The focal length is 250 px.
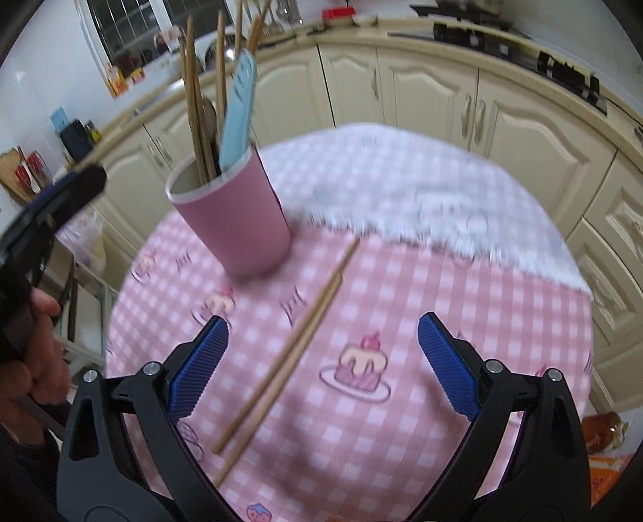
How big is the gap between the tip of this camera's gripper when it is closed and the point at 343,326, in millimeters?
69

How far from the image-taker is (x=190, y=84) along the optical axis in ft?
0.53

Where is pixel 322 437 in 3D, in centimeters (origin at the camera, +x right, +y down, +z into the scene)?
(-0.1, 13.8, 14.1)

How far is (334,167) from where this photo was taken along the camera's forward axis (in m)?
0.31

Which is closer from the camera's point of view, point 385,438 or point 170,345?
point 385,438

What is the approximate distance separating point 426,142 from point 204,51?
1513 millimetres

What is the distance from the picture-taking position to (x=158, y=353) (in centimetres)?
20.1

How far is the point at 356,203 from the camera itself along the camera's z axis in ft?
0.86

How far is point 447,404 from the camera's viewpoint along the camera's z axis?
0.14 meters

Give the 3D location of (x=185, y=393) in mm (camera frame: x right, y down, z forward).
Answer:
(-48, 51, 65)

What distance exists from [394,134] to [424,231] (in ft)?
0.61

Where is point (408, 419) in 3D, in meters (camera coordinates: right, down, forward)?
(0.060, 0.122, 0.138)

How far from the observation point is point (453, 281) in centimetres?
19.2

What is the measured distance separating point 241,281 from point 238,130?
0.14m

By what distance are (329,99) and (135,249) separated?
51.72 inches

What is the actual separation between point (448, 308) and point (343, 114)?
3.943 ft

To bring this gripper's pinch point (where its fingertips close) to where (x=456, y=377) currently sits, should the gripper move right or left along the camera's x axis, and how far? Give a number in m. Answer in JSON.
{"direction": "right", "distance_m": 0.048}

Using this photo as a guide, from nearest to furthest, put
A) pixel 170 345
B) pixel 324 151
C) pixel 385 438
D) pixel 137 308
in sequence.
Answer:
1. pixel 385 438
2. pixel 170 345
3. pixel 137 308
4. pixel 324 151

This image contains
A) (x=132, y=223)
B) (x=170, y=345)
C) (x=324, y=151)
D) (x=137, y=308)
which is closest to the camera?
(x=170, y=345)

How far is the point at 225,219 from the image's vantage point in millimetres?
173

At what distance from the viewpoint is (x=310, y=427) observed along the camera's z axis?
147 mm

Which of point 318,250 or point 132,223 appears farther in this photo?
point 132,223

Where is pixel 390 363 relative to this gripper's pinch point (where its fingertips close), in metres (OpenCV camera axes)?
(0.049, 0.050, 0.037)

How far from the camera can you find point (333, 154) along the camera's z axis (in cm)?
32.8

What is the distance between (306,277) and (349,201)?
9.8 cm

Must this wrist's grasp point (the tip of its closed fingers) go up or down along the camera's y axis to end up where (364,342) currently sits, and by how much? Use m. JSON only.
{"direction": "down", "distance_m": 0.037}

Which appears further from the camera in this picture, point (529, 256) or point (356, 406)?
point (529, 256)
